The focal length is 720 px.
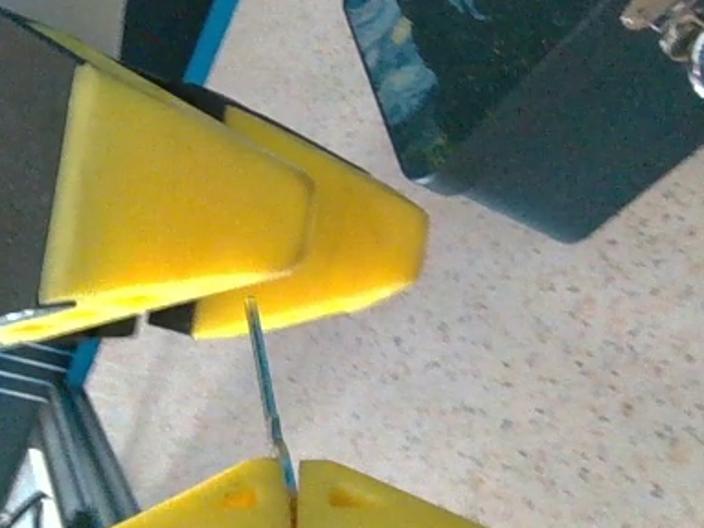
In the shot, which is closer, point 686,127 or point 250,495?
point 250,495

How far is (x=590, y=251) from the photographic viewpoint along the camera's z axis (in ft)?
0.85

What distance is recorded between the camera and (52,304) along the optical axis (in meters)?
0.10

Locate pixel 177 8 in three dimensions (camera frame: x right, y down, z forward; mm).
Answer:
(-177, -259, 706)

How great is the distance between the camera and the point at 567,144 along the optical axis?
22.1 cm

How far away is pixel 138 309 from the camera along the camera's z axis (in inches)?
4.49

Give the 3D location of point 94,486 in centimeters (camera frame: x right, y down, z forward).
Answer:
(-20.1, 17.4, 55.1)

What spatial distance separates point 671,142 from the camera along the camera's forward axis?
0.759 feet

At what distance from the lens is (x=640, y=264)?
243 millimetres

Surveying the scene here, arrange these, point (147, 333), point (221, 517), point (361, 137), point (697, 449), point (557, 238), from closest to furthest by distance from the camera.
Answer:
1. point (221, 517)
2. point (697, 449)
3. point (557, 238)
4. point (361, 137)
5. point (147, 333)

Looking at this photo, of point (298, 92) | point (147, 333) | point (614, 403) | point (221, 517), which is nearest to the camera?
point (221, 517)

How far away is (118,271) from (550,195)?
0.17 metres

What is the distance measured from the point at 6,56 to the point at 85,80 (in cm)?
1.9

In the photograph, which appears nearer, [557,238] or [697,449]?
[697,449]

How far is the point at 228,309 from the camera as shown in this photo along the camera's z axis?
0.550 ft

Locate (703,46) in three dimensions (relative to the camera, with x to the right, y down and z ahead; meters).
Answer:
(0.092, -0.057, 0.195)

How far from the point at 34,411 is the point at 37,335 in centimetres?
68.4

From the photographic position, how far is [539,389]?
0.852ft

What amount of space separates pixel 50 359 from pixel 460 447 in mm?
568

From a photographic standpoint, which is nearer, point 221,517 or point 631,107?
point 221,517

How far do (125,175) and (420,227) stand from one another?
2.60 inches

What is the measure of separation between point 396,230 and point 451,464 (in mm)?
159

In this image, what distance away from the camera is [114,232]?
98 mm
